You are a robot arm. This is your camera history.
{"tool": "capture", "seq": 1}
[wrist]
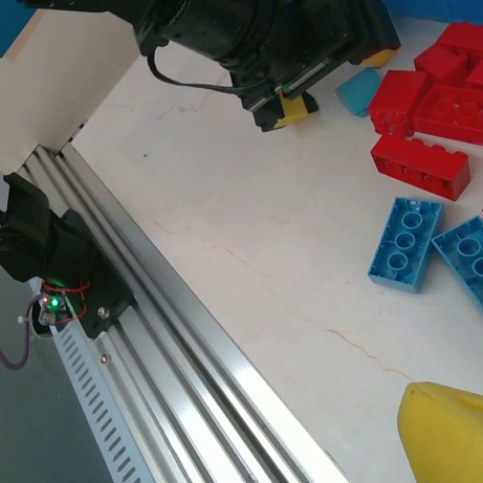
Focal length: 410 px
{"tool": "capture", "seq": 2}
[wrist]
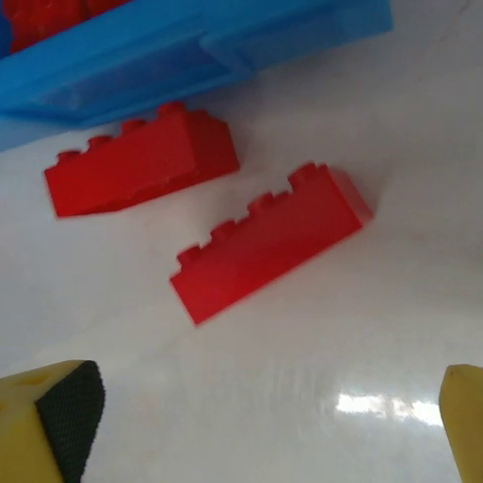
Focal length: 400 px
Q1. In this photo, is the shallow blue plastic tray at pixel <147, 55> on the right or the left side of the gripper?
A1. left

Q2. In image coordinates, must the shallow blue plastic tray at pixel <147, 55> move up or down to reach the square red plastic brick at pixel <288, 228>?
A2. down

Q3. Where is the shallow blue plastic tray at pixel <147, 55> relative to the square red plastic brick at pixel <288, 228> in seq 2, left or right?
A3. left

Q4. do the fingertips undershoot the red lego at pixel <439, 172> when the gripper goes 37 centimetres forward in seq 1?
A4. no

